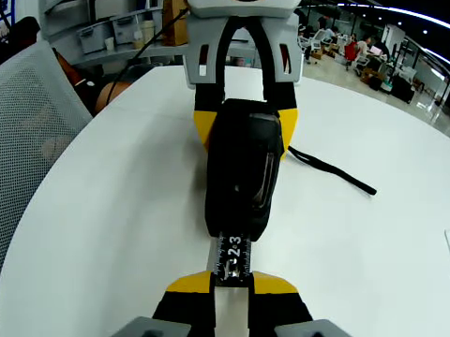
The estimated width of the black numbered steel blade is 0.021 metres.
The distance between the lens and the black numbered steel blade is 0.117 metres.
